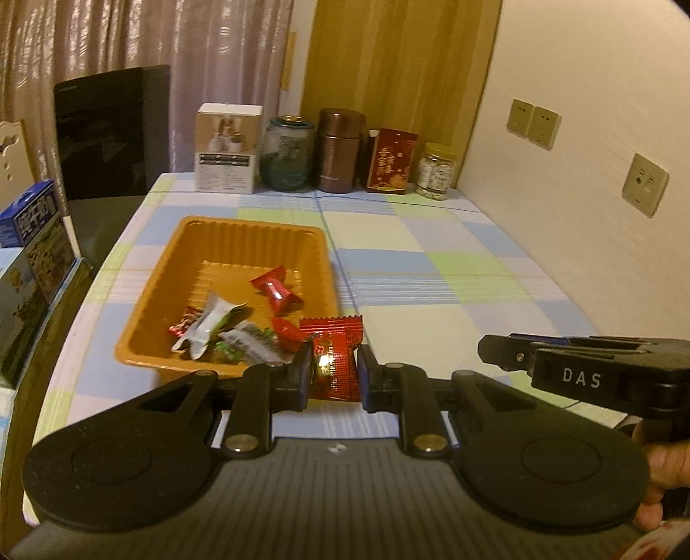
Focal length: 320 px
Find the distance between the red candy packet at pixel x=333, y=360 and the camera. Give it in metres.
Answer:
About 0.144 m
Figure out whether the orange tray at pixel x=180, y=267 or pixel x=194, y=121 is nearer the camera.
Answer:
The orange tray at pixel x=180, y=267
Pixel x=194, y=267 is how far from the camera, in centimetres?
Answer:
About 43.6 cm
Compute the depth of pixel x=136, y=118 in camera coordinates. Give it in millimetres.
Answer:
About 666 mm
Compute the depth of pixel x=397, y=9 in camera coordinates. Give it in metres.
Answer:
About 0.589 m
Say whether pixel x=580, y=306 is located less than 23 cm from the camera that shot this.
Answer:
No
